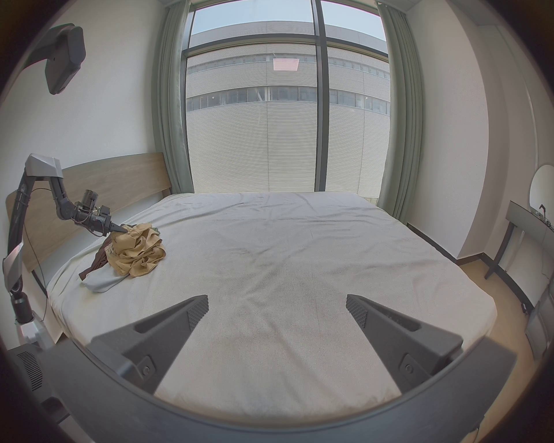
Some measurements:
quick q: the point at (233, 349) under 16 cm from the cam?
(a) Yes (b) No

b

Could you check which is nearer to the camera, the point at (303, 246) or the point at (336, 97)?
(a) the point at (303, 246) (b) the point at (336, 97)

a

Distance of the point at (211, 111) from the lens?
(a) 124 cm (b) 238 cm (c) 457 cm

a

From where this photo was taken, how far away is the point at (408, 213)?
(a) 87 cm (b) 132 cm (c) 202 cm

b

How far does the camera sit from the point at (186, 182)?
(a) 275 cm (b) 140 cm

b

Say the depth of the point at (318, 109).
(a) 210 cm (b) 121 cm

b

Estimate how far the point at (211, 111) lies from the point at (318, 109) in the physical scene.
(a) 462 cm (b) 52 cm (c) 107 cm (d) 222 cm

c

